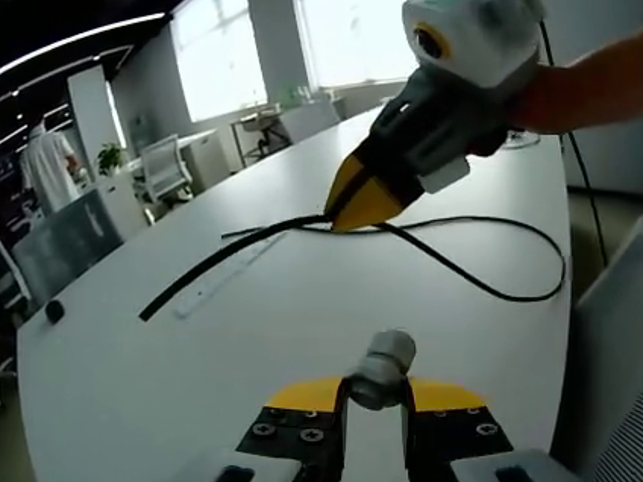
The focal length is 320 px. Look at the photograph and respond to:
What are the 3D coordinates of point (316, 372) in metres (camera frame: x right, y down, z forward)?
(-0.010, 0.161, 0.375)

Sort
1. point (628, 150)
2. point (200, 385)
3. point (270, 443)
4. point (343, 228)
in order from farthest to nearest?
1. point (628, 150)
2. point (200, 385)
3. point (343, 228)
4. point (270, 443)

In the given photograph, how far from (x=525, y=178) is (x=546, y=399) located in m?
0.618

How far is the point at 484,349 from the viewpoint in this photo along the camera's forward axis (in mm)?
329

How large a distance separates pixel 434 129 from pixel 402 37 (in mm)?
2570

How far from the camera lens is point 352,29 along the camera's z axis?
234.7cm

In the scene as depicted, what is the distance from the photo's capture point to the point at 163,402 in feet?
1.229

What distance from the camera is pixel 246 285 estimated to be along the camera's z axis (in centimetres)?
58.1

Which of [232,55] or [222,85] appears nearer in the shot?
[232,55]

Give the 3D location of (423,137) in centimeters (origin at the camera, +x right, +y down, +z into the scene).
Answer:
(6.3, -6.6, 18.7)

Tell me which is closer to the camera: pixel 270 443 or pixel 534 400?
pixel 270 443

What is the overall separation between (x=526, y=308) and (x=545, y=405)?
0.152m

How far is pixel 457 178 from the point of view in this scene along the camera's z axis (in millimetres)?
186

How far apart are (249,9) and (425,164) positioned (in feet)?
11.870

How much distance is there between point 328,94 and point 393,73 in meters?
0.654

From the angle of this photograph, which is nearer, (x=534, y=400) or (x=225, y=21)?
(x=534, y=400)

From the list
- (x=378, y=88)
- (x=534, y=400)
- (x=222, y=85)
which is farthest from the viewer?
(x=222, y=85)

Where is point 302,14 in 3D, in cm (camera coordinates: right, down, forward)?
(-26.6, -212.6, 249.7)

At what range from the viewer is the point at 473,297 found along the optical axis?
406mm

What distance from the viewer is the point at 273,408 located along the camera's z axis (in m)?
0.083

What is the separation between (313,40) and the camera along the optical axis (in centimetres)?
261.2

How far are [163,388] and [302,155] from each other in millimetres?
1116

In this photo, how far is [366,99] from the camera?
102.35 inches
